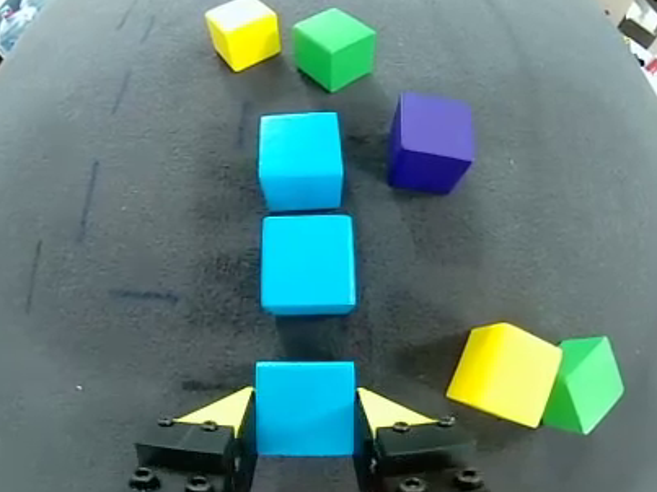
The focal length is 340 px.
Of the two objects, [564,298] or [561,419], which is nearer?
[561,419]

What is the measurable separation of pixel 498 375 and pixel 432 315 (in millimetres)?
41

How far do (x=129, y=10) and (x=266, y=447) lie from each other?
1.059 feet

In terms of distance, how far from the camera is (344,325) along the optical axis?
134mm

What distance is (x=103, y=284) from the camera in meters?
0.135

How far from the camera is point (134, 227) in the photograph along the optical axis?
0.144 m

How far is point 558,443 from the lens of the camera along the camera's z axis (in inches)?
4.62

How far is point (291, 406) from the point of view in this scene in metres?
0.098

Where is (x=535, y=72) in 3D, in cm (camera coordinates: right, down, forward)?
(14.6, -12.2, 18.6)

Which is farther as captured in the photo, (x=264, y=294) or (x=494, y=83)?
(x=494, y=83)

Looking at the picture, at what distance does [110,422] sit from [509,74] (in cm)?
29.7

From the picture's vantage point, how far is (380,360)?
0.426 ft

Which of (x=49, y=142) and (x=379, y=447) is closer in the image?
(x=379, y=447)

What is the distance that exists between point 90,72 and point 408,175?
227 mm

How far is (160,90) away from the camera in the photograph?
170 millimetres

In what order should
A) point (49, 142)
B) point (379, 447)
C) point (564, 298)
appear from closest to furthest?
point (379, 447) < point (564, 298) < point (49, 142)

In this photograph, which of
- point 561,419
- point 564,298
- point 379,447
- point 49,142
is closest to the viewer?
point 379,447

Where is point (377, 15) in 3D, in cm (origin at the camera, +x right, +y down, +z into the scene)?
(3.6, -15.7, 19.3)

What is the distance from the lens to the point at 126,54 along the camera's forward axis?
183mm

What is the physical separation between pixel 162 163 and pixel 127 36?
139 mm

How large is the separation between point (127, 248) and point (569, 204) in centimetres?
22.9

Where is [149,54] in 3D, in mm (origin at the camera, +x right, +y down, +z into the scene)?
(-117, -131, 182)

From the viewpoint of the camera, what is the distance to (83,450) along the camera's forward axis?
0.359 feet
